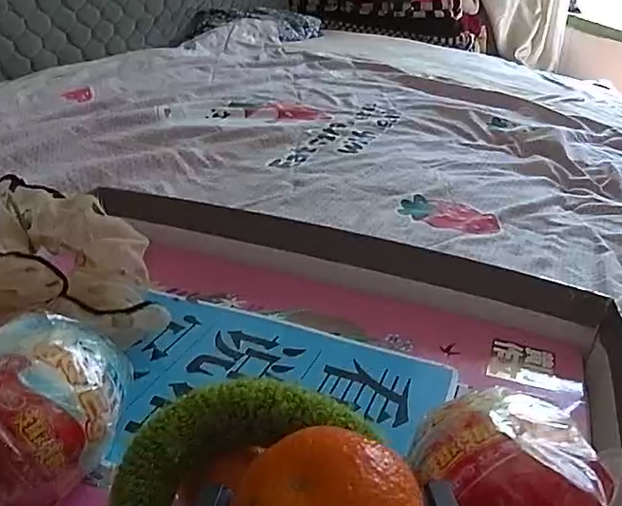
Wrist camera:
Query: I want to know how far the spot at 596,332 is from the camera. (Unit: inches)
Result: about 10.3 in
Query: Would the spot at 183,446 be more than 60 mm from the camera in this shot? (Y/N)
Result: Y
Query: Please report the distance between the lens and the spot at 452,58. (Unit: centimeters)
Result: about 143.5 cm
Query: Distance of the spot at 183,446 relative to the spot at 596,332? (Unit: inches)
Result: about 8.5 in
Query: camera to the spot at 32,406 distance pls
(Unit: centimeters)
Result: about 13.6 cm
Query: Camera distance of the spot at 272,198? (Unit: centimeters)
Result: about 42.1 cm
